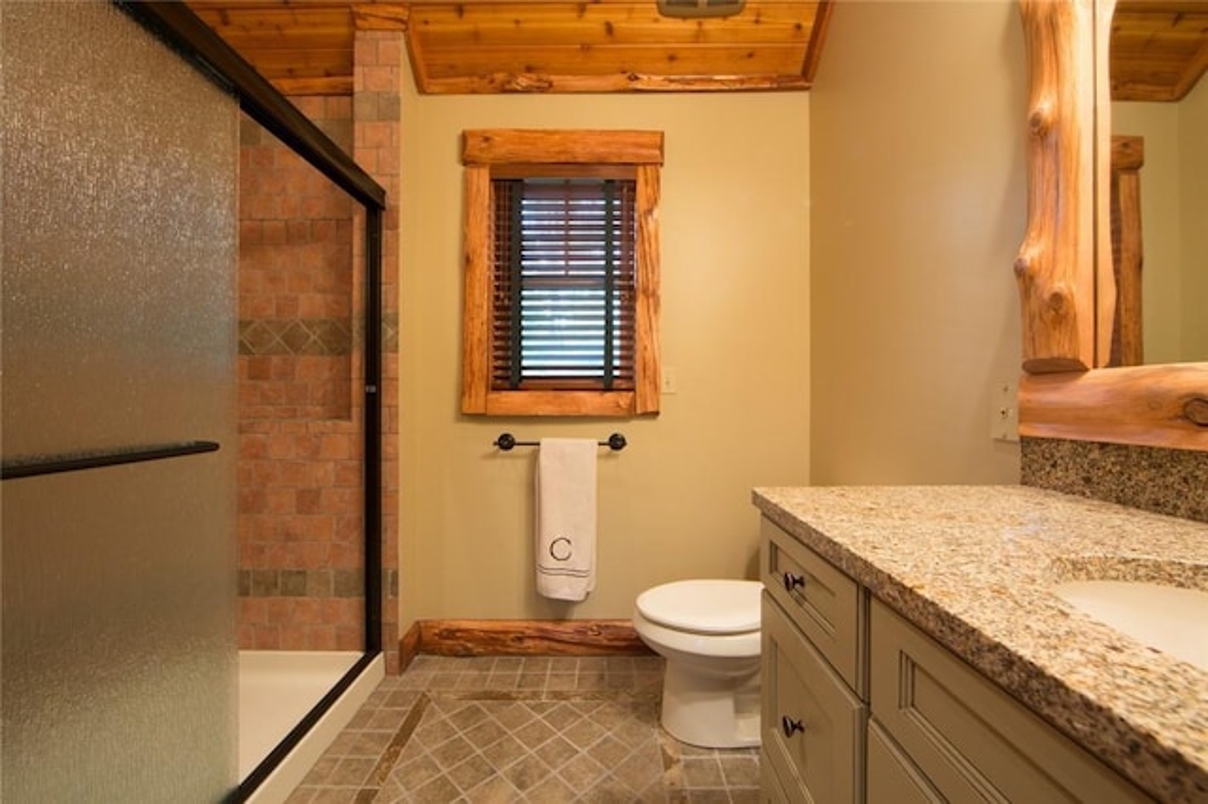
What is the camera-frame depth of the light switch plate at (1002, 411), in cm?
101.3
